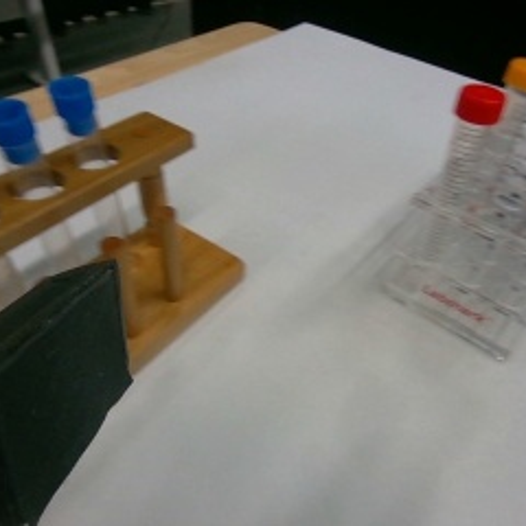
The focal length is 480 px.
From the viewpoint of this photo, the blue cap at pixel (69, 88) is 18.6 cm away.
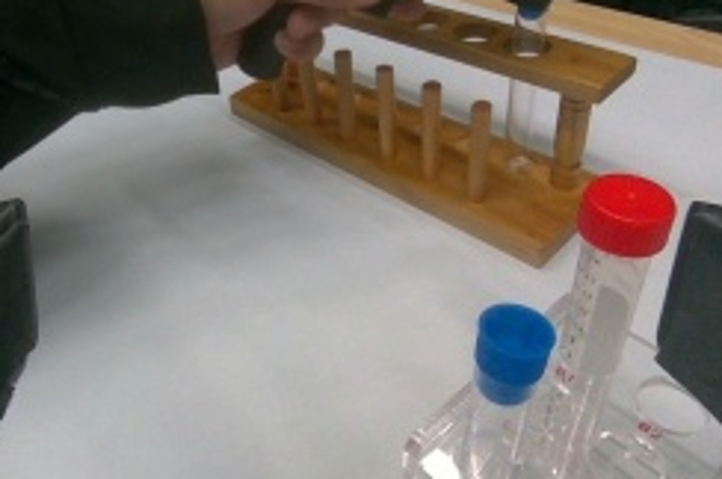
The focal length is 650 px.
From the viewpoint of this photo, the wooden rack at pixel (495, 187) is 34.1 cm away.
